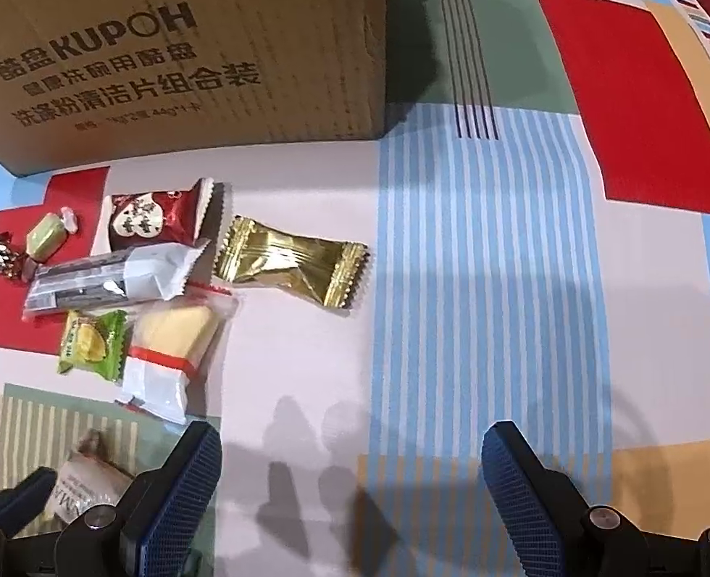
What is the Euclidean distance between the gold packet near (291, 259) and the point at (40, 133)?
about 6.1 in
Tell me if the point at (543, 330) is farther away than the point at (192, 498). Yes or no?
yes
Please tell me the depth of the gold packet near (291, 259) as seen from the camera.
about 7.0 in
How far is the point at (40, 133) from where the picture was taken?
about 7.1 in
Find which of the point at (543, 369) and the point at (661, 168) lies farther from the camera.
the point at (661, 168)
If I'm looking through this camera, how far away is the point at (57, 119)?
about 6.8 in
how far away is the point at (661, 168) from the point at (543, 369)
about 5.2 in
